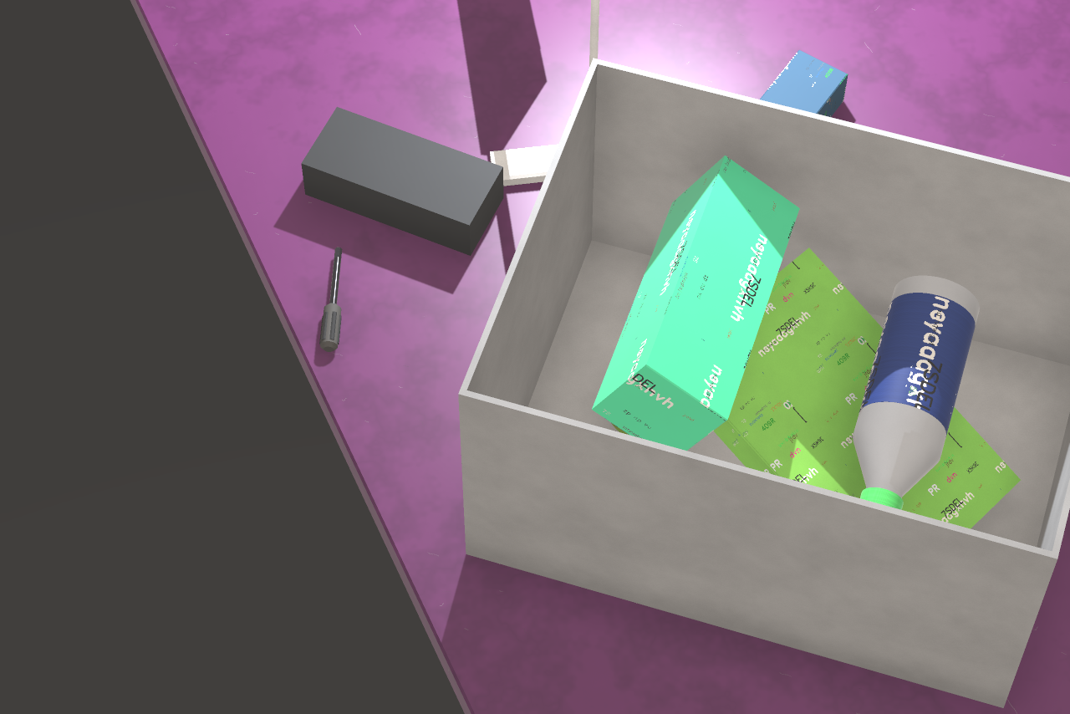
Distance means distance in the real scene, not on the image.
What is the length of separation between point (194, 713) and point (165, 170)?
69.0 cm

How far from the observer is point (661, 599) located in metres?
1.810

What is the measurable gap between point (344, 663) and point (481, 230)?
729 mm

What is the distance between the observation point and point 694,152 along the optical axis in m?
1.866

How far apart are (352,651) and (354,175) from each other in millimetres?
748

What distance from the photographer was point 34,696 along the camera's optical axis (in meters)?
2.560

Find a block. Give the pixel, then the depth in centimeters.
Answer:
(403,181), 198.3 centimeters

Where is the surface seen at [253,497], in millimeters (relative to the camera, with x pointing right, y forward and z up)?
(-299, 2686, -150)

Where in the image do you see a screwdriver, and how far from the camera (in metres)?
[332,311], 1.949 metres

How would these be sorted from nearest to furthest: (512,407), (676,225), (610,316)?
1. (512,407)
2. (676,225)
3. (610,316)

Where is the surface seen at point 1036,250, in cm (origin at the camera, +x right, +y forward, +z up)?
(36.3, 183.3, 7.7)

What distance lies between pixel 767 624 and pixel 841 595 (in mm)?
84

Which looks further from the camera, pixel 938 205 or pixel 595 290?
pixel 595 290

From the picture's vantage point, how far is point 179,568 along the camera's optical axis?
103.91 inches

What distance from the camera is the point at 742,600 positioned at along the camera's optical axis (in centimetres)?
177.4

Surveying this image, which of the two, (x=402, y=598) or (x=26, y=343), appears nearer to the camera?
(x=402, y=598)

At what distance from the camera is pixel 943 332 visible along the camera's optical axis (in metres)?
1.801

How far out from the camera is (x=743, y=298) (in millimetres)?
1759

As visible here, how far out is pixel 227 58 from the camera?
210.4 centimetres
